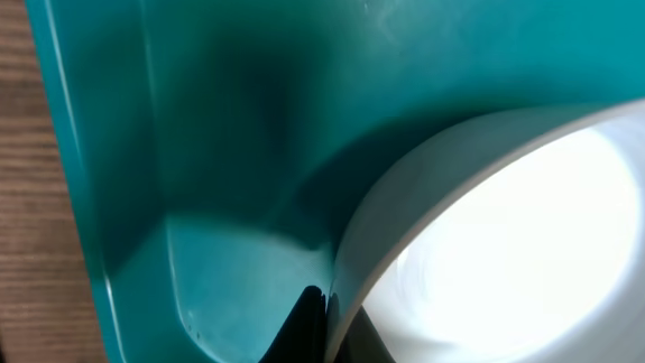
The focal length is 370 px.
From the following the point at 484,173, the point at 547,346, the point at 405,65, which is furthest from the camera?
the point at 547,346

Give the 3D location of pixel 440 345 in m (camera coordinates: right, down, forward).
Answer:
(0.039, 0.055, 0.121)

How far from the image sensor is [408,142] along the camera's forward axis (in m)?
0.10

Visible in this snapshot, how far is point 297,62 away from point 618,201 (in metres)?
0.10

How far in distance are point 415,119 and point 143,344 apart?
10.1cm

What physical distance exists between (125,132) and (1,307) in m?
0.07

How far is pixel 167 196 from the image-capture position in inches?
4.00

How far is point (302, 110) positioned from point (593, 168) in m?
0.08

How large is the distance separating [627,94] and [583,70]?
0.052 feet

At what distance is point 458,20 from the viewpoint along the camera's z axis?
0.09m

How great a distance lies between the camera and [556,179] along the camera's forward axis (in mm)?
97

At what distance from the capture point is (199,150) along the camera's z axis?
0.320ft

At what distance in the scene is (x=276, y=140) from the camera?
0.321 ft

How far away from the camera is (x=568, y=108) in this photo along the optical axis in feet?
0.31

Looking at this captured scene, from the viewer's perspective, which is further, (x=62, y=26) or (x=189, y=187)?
(x=189, y=187)

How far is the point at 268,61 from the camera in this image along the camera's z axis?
3.55 inches

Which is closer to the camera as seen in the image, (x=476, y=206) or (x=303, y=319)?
(x=303, y=319)

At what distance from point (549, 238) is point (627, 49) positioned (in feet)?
0.18

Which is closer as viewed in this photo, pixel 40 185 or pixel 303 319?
pixel 303 319

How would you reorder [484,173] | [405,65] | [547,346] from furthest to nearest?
[547,346]
[405,65]
[484,173]

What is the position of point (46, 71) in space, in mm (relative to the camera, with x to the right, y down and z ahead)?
(-58, -23, 77)

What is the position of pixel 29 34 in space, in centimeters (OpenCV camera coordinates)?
(-6.9, -3.5, 8.6)

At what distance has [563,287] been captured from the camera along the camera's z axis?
4.41 inches
